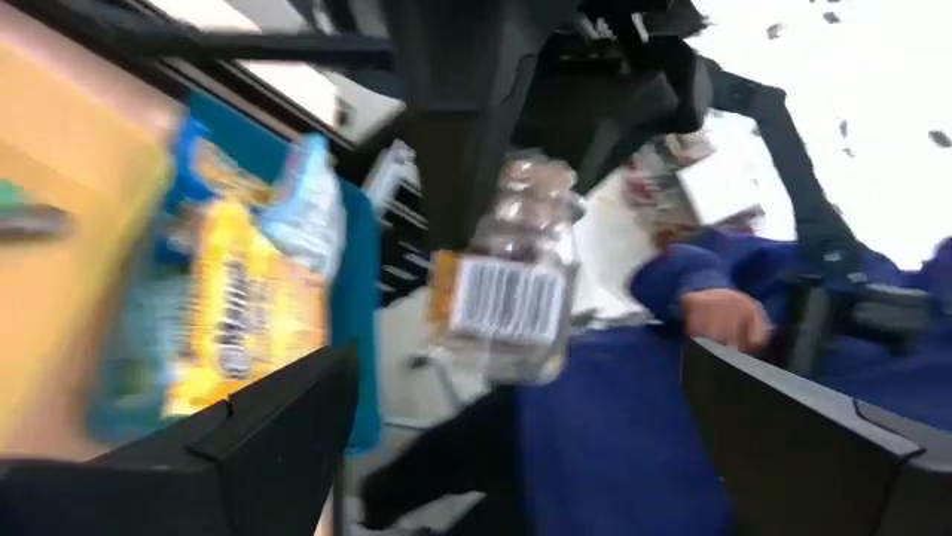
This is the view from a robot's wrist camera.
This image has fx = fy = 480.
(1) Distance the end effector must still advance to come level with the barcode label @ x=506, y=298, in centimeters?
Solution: It's 1.2 centimeters.
